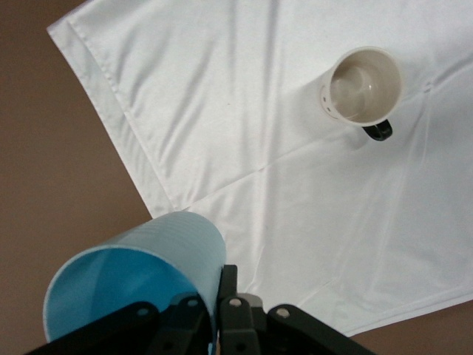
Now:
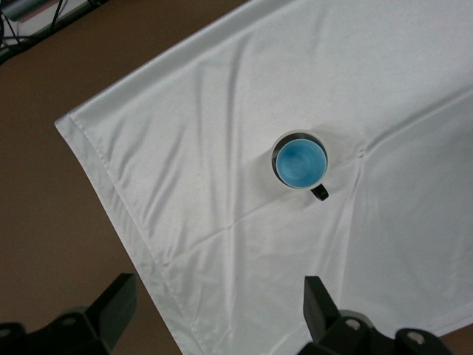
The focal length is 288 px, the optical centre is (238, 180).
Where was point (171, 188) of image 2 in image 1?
[194, 119]
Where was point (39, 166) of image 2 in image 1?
[30, 86]
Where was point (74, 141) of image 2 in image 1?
[73, 55]
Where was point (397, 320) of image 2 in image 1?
[438, 279]
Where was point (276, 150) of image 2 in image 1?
[338, 71]
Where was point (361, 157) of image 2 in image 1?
[427, 91]
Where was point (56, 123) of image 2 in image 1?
[50, 30]
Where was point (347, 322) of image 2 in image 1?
on the gripper
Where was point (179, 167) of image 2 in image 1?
[204, 94]
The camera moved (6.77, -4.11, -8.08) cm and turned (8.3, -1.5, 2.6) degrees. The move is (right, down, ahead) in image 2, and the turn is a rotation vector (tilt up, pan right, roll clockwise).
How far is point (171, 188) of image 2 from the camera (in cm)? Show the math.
In image 1: (194, 119)
Lens distortion: small
Corrected for the turn = (194, 119) rotated by (-8.3, 1.5, -2.6) degrees = (201, 164)
Disparity in x = 201 - 171 = 30 px
Pixels from centre = 201 - 238 = -37 px
Depth = (focal length · move right - pixels from centre · move ahead) / disparity = (288 · 6.77 - (-37) · (-8.08)) / 30 = (1949.76 - 298.96) / 30 = 1650.8 / 30 = 55.0 cm
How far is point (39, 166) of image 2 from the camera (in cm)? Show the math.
In image 1: (30, 86)
Lens distortion: small
Corrected for the turn = (30, 86) rotated by (-8.3, 1.5, -2.6) degrees = (45, 140)
Disparity in y = 140 - 166 = -26 px
Pixels from centre = 140 - 180 = -40 px
Depth = (focal length · move down - pixels from centre · move ahead) / disparity = (288 · (-4.11) - (-40) · (-8.08)) / (-26) = (-1183.68 - 323.2) / (-26) = -1506.88 / (-26) = 58.0 cm
